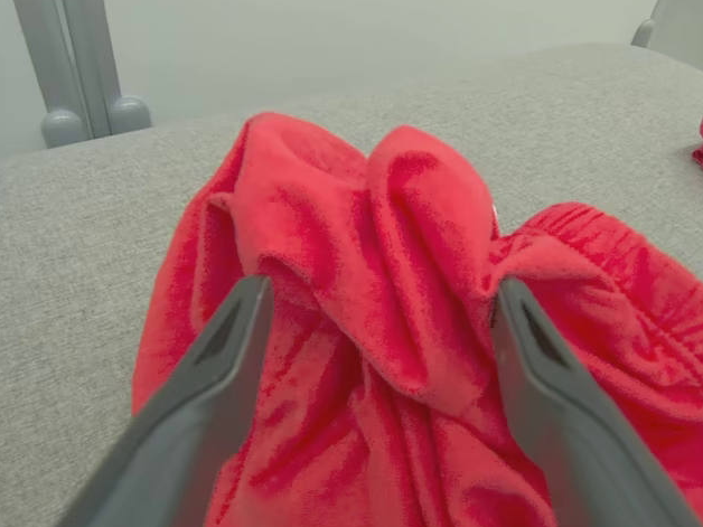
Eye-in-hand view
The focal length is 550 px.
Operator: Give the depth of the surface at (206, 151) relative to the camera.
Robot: approximately 312 mm
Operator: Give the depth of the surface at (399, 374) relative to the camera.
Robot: approximately 100 mm
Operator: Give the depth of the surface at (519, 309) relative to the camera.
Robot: approximately 92 mm
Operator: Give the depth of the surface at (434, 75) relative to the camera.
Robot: approximately 425 mm
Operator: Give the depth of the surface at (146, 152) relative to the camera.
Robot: approximately 307 mm
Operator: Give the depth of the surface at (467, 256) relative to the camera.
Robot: approximately 100 mm
